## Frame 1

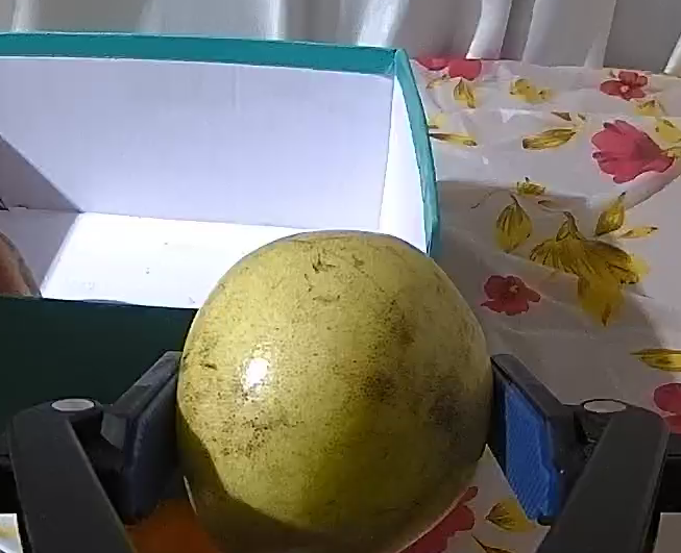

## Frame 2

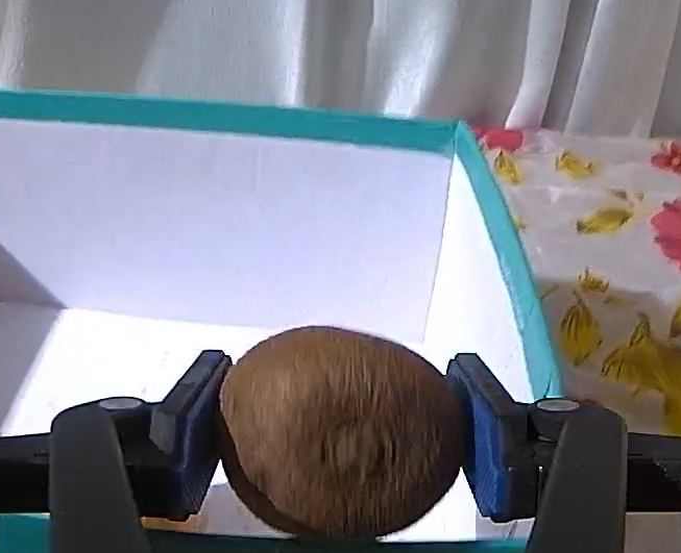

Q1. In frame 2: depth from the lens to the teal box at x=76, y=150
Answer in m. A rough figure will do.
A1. 0.31

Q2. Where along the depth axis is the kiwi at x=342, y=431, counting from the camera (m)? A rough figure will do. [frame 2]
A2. 0.11

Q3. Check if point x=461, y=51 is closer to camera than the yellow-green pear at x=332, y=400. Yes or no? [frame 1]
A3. no

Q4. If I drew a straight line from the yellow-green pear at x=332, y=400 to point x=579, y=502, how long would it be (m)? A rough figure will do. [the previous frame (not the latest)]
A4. 0.04

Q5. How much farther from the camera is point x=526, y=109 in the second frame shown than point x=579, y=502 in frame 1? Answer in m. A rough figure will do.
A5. 0.48

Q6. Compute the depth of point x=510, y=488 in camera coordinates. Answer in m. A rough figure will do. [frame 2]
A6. 0.10

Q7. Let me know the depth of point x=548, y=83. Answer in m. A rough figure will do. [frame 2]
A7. 0.54

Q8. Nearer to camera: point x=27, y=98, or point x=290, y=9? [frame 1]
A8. point x=27, y=98

